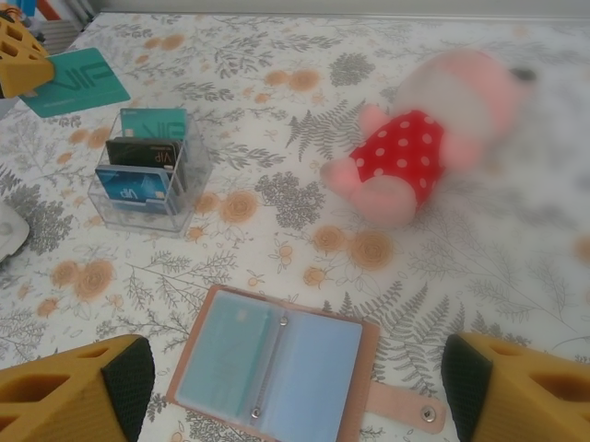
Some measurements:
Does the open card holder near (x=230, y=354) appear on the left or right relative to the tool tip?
Left
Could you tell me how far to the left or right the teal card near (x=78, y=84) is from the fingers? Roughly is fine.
Left by 7 inches
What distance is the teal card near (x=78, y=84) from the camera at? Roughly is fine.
Roughly 12 inches
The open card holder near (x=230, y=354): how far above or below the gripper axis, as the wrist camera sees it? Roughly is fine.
Down by 6 inches
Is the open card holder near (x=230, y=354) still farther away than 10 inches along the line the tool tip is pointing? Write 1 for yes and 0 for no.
0
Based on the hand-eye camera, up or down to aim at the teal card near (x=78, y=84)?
Up
